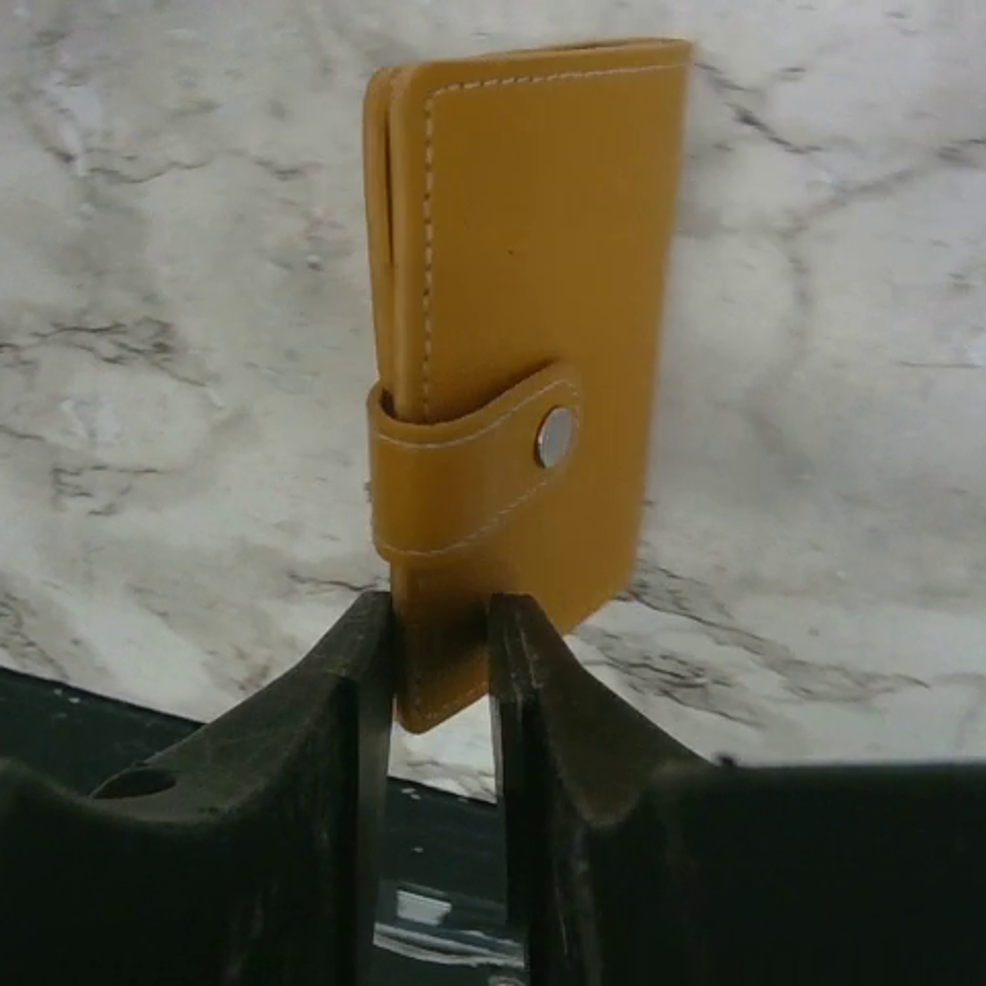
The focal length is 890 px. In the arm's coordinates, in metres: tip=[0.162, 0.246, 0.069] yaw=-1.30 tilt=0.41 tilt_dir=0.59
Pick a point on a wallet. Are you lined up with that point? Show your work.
Wallet: at (520, 138)
Going straight down, the gripper lands at: (446, 608)
Offset right in the picture ≈ 0.011 m
Offset up in the picture ≈ 0.073 m
Picture right, in the arm's axes = (cos(yaw), sin(yaw)) = (cos(-1.30), sin(-1.30)) = (0.267, -0.964)
Picture up, in the arm's axes = (-sin(yaw), cos(yaw)) = (0.964, 0.267)
Move = offset right × picture right + offset up × picture up = 0.011 × (0.267, -0.964) + 0.073 × (0.964, 0.267) = (0.073, 0.009) m
Goal = tip + move = (0.162, 0.246) + (0.073, 0.009) = (0.235, 0.255) m
Distance to move = √(0.073² + 0.009²) = 0.074 m
Lined up (within 0.02 m)? 0.074 ≥ 0.02, so no
